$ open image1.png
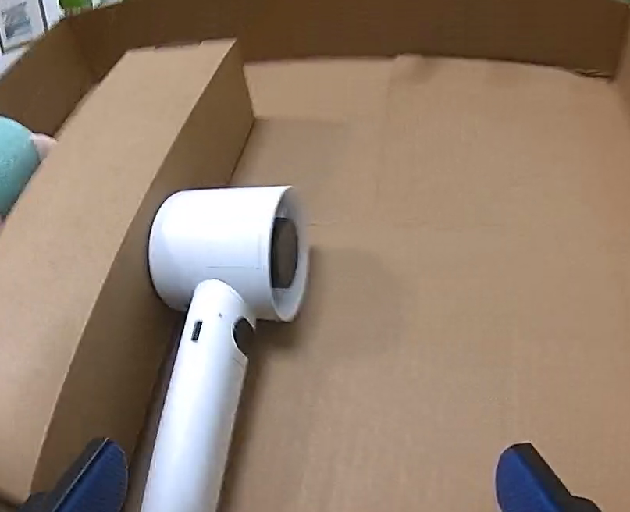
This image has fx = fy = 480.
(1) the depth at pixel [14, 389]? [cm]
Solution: 14.3
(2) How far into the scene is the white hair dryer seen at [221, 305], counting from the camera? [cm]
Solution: 18.3
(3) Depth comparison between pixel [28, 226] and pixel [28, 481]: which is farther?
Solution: pixel [28, 226]
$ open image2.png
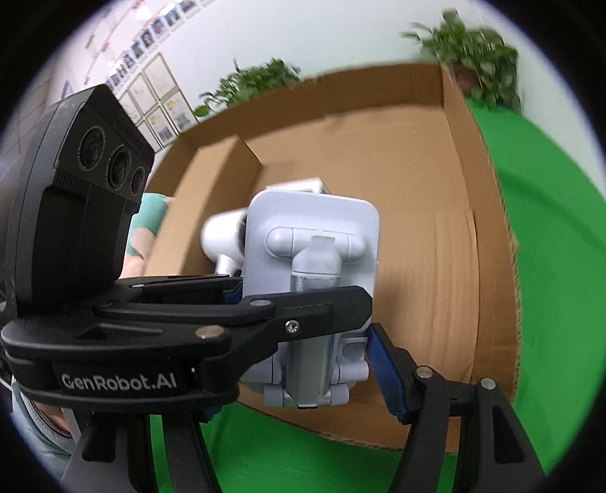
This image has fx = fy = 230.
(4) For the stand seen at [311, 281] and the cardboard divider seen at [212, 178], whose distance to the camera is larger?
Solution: cardboard divider
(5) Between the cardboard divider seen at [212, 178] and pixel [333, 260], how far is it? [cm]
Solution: 20.4
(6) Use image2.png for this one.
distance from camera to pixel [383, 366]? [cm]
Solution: 8.5
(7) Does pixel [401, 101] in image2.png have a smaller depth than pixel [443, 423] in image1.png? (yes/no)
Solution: no
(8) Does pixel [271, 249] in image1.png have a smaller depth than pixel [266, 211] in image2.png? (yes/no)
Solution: no
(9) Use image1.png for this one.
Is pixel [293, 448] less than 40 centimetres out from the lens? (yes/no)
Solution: yes
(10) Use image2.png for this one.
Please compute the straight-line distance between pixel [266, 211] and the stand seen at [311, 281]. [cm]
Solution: 3.4
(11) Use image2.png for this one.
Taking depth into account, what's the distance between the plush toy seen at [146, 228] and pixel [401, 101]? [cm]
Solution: 36.5
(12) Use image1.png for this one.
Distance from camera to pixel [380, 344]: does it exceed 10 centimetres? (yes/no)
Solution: yes
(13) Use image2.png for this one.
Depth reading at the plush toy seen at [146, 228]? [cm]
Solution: 23.8
